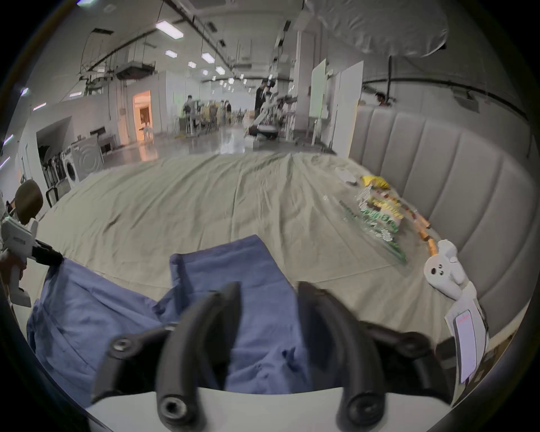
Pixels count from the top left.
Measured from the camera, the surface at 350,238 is 12.3in away.
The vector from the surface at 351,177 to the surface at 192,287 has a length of 24.7in.
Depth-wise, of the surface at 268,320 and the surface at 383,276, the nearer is the surface at 268,320.
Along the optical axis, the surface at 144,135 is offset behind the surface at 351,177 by 150.0in.
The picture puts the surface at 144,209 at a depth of 14.1in.
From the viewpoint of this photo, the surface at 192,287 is 8.2in away.
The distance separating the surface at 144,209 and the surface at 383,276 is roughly 23.3in.
